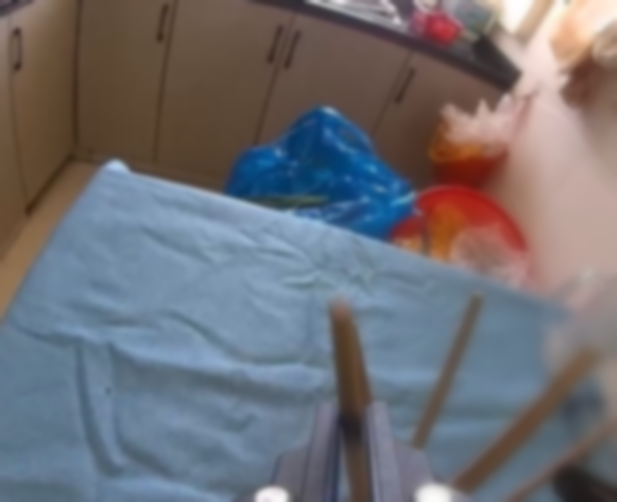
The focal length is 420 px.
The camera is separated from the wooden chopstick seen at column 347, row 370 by 4.7 in.
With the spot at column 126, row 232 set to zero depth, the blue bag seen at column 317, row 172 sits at 15.7 in.
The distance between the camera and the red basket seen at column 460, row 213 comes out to 35.0 in.
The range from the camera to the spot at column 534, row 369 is 17.3 in.
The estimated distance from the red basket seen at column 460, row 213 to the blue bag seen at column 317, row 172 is 13.2 in.
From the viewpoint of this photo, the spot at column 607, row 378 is 22.2 in away.
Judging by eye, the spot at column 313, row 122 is 33.0 in from the camera.
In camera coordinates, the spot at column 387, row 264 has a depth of 19.0 in.
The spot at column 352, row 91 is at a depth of 49.4 in.
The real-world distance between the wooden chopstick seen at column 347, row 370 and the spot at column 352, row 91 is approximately 49.7 in.
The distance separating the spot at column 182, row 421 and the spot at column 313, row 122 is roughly 26.7 in.
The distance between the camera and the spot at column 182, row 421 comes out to 11.6 in.
